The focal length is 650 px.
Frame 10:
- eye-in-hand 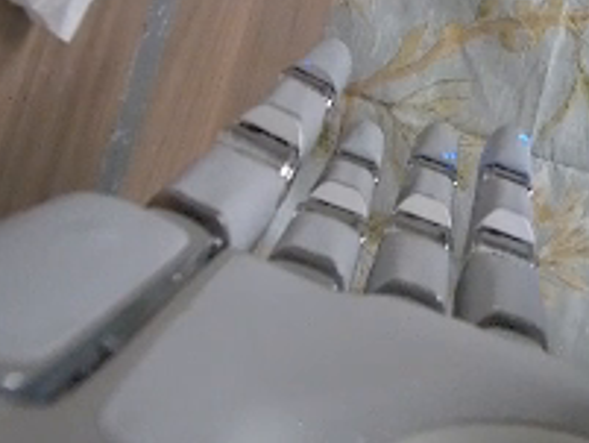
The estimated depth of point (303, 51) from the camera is 0.451 m.
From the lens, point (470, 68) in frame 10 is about 0.465 m away.
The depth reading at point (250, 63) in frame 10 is 0.358 m.
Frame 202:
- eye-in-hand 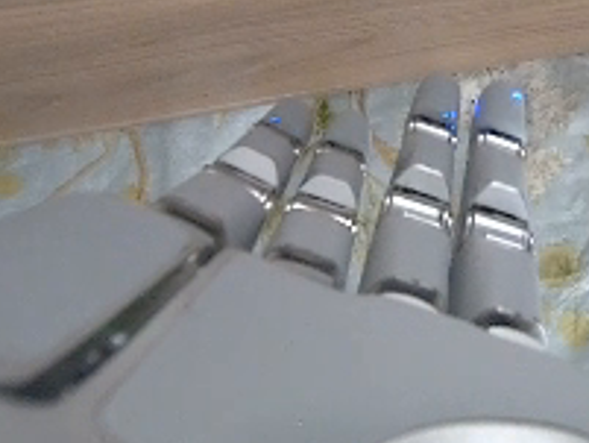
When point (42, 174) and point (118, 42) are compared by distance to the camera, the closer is point (118, 42).
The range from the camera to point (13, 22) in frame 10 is 0.180 m.
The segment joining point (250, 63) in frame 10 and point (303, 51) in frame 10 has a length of 0.101 m.
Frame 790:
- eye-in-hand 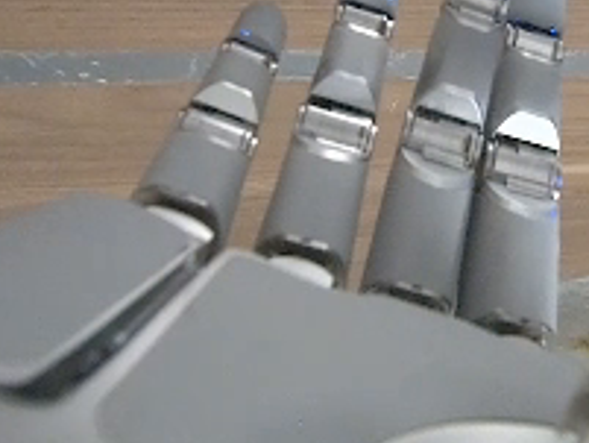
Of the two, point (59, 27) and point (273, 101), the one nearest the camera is point (59, 27).
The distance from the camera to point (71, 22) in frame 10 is 0.171 m.
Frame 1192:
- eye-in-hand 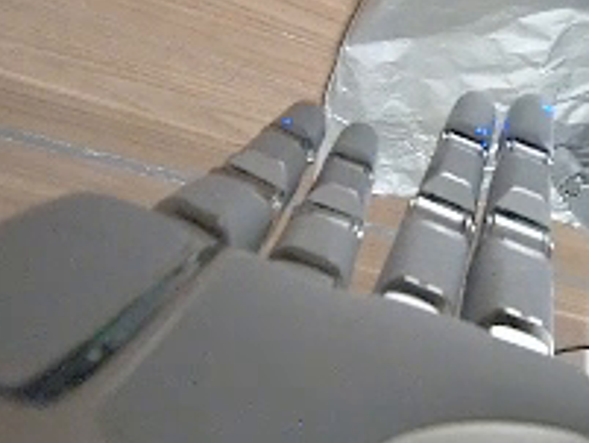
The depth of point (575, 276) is 0.539 m.
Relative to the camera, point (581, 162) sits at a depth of 0.298 m.
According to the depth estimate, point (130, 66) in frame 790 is 0.300 m from the camera.
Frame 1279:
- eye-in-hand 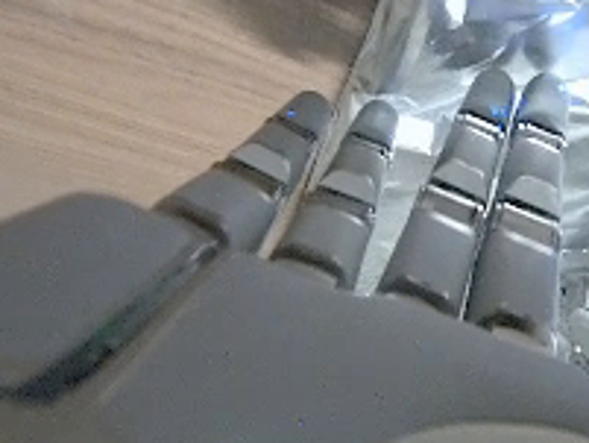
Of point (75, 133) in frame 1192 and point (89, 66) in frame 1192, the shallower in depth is point (89, 66) in frame 1192.
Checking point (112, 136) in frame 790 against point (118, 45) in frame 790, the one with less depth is point (118, 45) in frame 790.
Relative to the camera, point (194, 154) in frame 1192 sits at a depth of 0.427 m.
